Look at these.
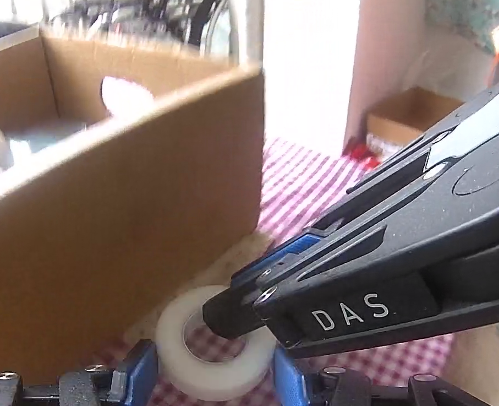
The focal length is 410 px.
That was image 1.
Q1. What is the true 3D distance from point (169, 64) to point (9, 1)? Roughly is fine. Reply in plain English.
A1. Point (169, 64) and point (9, 1) are 1.66 m apart.

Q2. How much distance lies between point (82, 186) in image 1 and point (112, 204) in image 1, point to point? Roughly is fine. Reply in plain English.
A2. The straight-line distance between point (82, 186) in image 1 and point (112, 204) in image 1 is 0.02 m.

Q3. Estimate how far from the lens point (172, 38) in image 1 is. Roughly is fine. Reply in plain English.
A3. Judging by eye, point (172, 38) in image 1 is 1.22 m from the camera.

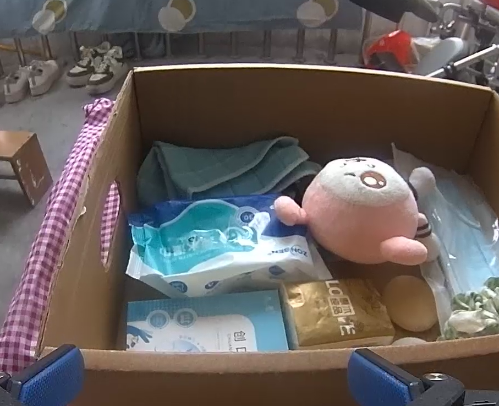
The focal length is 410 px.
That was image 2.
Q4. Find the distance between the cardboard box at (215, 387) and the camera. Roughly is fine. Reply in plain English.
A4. From where the picture was taken, the cardboard box at (215, 387) is about 0.17 m away.

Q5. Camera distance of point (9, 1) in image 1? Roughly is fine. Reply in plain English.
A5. The estimated depth of point (9, 1) in image 1 from the camera is 1.41 m.

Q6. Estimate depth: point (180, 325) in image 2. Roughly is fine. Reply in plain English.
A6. Point (180, 325) in image 2 lies at roughly 0.27 m from the camera.

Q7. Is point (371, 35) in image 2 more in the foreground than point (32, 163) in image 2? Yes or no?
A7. No

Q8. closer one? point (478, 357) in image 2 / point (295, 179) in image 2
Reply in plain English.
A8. From the camera's viewpoint, the closer of point (478, 357) in image 2 and point (295, 179) in image 2 is point (478, 357) in image 2.

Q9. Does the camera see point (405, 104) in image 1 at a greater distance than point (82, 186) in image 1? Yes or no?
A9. Yes

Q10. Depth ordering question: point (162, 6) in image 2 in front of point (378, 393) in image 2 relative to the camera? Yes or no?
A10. No

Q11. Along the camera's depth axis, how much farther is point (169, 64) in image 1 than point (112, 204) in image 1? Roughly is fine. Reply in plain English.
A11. Seen from the camera, point (169, 64) in image 1 lies further off than point (112, 204) in image 1 by about 0.13 m.

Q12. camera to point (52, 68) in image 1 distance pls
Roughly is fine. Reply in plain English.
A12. The picture puts point (52, 68) in image 1 at a depth of 0.39 m.

